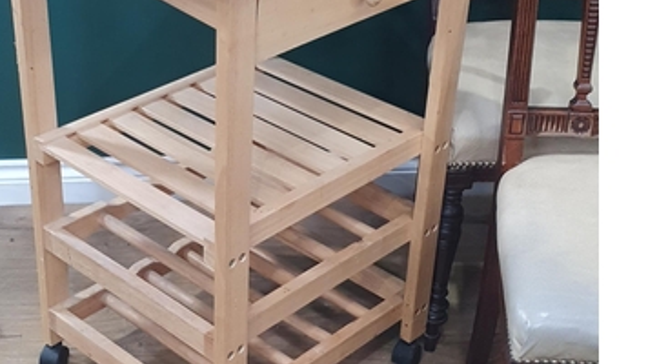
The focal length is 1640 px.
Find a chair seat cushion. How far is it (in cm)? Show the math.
Pixel: (550, 257)
Edge pixels: (548, 155), (552, 361)
Apparent span = sqrt((552 - 548)^2 + (361 - 155)^2) = 206 px
Actual span ≈ 26.3 cm
Distance = focal length * actual span / apparent span = 1640 * 26.3 / 206 = 209.4 cm
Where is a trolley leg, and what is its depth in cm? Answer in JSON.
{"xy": [232, 224], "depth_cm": 216.1}
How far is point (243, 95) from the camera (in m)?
2.07
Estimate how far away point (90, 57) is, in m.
2.95
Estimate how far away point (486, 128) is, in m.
2.46
